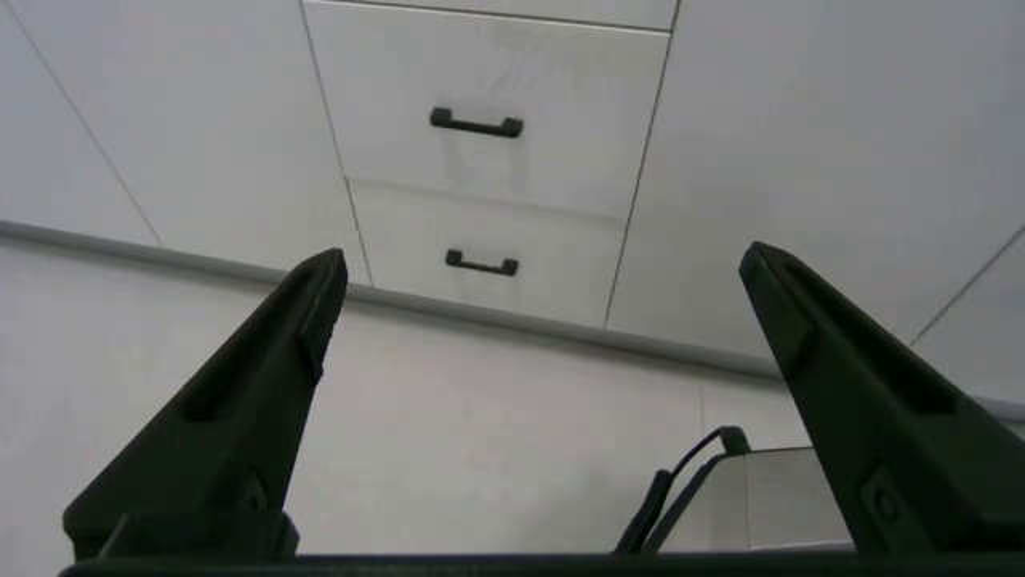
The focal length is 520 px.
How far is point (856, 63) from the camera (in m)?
0.450
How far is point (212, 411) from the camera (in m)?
0.082
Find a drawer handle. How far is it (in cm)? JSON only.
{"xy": [510, 127], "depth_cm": 54.7}
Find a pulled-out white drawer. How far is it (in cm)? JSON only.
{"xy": [514, 258], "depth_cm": 70.3}
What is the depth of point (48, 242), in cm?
99.0
